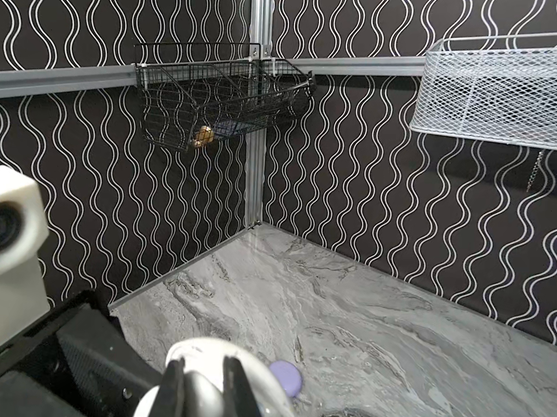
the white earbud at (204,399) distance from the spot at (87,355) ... 64 mm
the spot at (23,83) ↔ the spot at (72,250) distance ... 275 mm
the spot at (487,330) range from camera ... 628 mm
